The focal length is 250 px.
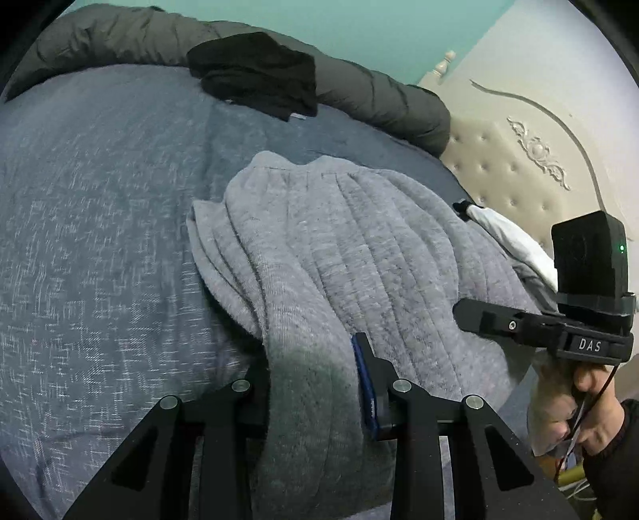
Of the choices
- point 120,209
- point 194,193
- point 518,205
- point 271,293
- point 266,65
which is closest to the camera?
point 271,293

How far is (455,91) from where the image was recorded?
77.1 cm

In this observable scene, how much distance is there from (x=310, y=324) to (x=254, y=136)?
1.367ft

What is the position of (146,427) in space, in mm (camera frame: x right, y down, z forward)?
(-47, 43, 42)

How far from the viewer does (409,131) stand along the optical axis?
0.819 m

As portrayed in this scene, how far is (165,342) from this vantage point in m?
0.159

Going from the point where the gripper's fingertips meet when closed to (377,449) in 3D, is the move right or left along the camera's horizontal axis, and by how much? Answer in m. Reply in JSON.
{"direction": "right", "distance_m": 0.020}

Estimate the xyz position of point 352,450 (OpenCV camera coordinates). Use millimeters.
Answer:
(11, 59, 62)

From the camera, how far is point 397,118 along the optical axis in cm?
76.2

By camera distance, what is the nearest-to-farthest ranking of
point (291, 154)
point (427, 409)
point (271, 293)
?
point (427, 409), point (271, 293), point (291, 154)

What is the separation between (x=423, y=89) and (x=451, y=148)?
12.01 inches

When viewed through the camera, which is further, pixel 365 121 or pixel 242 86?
pixel 365 121

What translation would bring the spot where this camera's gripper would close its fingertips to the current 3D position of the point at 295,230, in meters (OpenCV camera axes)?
(-0.013, -0.055, 0.003)

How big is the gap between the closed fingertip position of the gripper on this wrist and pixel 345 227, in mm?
60

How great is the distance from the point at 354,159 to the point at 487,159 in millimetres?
628

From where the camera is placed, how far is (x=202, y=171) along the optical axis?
276 millimetres

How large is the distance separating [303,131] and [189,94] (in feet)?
0.936

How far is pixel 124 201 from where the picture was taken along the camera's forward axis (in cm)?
19.4

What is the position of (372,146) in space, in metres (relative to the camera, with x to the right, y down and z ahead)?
(0.161, -0.375, 0.672)

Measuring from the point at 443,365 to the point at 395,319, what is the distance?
0.032 m

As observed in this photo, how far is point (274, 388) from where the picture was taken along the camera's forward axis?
66 mm

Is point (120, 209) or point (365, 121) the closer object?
point (120, 209)

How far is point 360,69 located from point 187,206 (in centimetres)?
87.6

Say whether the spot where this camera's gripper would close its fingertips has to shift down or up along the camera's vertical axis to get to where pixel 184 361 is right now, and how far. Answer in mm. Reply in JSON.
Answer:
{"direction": "down", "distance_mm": 38}

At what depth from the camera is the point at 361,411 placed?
70 millimetres

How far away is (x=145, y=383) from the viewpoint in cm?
13.3

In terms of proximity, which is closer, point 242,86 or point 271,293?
point 271,293
